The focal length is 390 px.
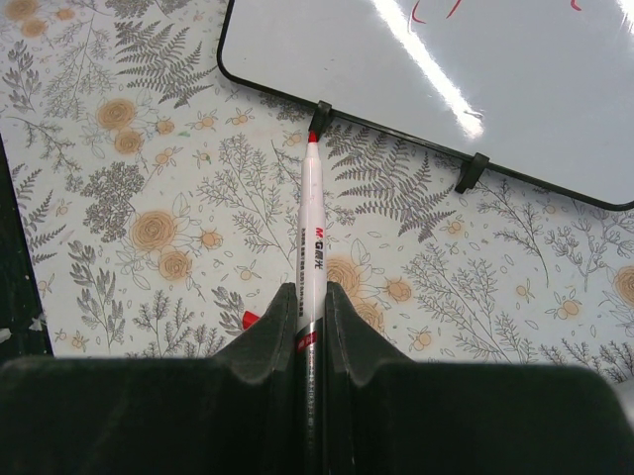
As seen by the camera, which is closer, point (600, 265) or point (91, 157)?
point (600, 265)

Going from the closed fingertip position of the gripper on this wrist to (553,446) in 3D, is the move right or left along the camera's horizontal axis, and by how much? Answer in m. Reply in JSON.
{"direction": "right", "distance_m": 0.019}

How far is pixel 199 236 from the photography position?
1.161 feet

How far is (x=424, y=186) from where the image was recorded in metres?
0.373

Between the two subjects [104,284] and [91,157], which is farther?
[91,157]

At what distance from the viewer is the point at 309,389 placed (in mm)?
96

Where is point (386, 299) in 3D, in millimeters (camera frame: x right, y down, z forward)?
(59, 49, 332)

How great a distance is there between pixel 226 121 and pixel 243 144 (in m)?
0.036

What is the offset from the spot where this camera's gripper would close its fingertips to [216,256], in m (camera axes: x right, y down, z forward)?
(-0.088, -0.006, 0.197)

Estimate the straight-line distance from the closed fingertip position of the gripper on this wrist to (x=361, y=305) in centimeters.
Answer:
18.8

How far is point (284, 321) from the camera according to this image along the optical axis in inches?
3.83

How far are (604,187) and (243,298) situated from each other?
322 millimetres

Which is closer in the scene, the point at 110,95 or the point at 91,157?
the point at 91,157

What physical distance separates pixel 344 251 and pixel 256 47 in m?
0.220

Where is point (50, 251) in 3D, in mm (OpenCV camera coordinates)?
(-242, 9, 348)

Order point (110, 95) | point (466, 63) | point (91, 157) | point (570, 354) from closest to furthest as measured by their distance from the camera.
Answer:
1. point (570, 354)
2. point (466, 63)
3. point (91, 157)
4. point (110, 95)

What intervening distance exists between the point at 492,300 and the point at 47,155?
0.447 meters

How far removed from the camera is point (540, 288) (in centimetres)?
33.5

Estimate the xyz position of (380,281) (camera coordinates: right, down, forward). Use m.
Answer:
(0.055, 0.034, 0.338)

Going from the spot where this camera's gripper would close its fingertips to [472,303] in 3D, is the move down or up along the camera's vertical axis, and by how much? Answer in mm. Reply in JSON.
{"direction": "down", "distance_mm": 33}

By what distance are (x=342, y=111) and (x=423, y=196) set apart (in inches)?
4.41

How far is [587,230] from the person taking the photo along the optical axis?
35.6 centimetres

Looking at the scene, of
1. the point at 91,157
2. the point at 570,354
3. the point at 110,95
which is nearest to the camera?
the point at 570,354

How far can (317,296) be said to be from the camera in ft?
0.396

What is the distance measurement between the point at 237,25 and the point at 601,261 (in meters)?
0.409

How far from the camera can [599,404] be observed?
3.1 centimetres

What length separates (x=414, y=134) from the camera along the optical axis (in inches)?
14.06
